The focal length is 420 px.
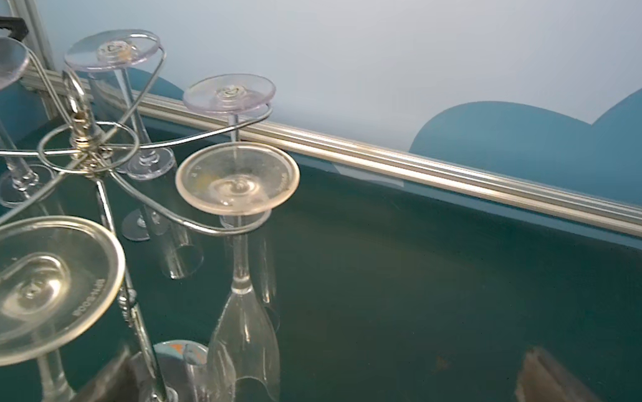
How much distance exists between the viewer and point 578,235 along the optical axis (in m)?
0.684

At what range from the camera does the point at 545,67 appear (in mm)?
560

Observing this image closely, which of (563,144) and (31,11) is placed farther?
(31,11)

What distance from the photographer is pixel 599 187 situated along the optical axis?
25.27 inches

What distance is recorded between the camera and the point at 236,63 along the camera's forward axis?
71.9 cm

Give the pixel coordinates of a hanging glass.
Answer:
(244, 375)

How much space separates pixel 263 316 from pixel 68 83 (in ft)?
0.636

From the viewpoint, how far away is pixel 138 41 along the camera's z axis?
13.42 inches

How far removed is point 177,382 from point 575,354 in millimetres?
466

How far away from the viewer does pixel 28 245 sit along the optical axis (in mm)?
193

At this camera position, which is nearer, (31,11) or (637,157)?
(637,157)

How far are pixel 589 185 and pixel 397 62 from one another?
34.2 cm

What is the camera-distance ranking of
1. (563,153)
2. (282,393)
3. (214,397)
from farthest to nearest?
(563,153)
(282,393)
(214,397)

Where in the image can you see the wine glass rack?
[85, 141]

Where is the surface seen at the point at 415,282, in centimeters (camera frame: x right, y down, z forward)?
(13.2, 10.0, 61.0)

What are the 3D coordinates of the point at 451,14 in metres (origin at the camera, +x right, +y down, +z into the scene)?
(0.183, -0.245, 0.557)

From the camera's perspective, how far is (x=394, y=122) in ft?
2.261

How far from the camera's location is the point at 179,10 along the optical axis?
2.272 ft

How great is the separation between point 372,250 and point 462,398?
0.705ft
